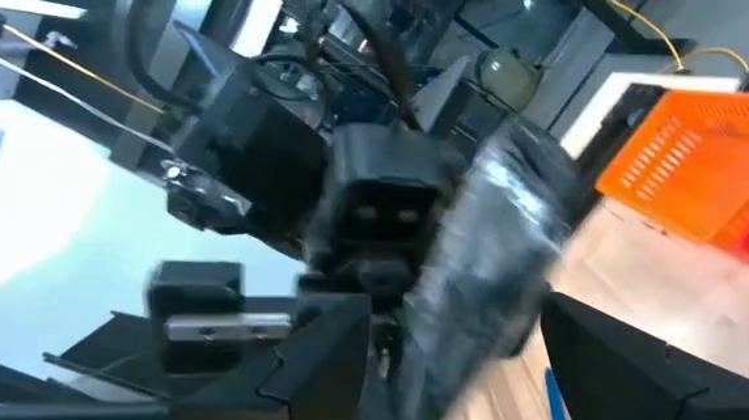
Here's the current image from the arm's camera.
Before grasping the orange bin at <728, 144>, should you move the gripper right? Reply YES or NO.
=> YES
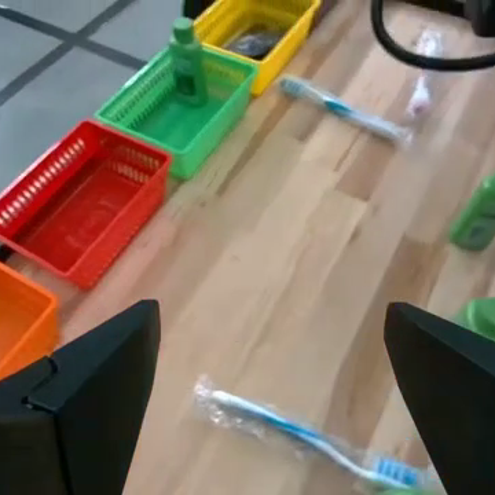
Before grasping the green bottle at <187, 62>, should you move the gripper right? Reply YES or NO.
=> NO
